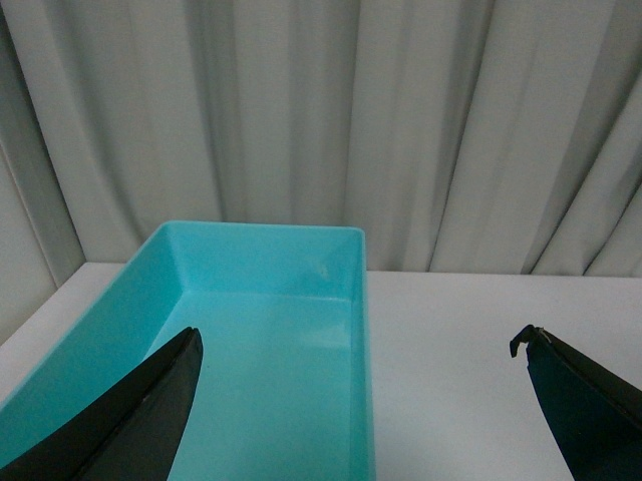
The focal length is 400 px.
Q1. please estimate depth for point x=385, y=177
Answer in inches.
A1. 19 in.

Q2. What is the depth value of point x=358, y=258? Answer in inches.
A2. 18 in.

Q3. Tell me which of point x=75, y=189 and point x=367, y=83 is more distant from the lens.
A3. Point x=75, y=189.

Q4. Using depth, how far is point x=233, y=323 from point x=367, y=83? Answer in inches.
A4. 12 in.

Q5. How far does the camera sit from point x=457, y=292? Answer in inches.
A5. 21 in.

